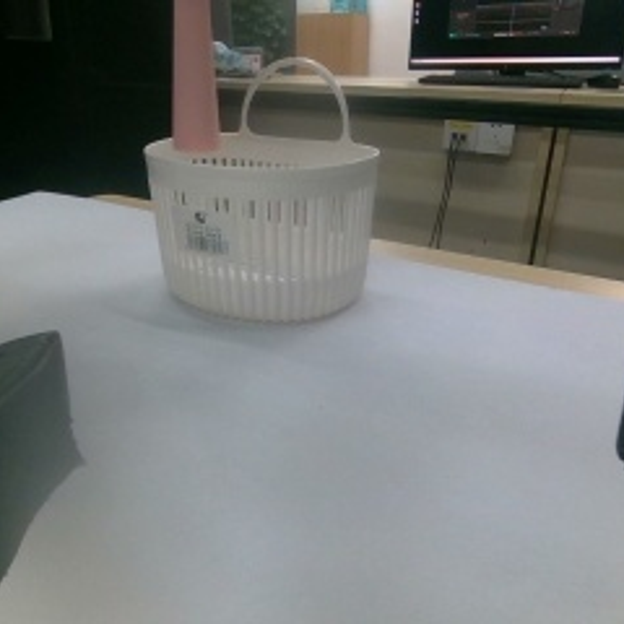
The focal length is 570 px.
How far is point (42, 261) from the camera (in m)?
0.48
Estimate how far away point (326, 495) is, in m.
0.23
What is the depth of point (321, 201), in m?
0.33
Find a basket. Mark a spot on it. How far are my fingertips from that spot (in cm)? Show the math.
Where the fingertips would meet: at (337, 344), depth: about 11.2 cm
Basket: at (263, 235), depth: about 33.3 cm
Forward = object depth - fingertip depth = 33.3 - 11.2 = 22.1 cm
Right of the fingertips: about -2.6 cm
Down from the fingertips: about -5.1 cm
Distance = sqrt(forward^2 + right^2 + down^2) = sqrt(22.1^2 + (-2.6)^2 + (-5.1)^2) = 22.8 cm
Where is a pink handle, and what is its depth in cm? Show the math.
Position in the image: (198, 79)
Edge pixels: (172, 75), (214, 75)
Size in pixels = 214 - 172 = 42 px
Real size: about 3.0 cm
Depth = focal length * real size / size in pixels = 570 * 3.0 / 42 = 40.7 cm
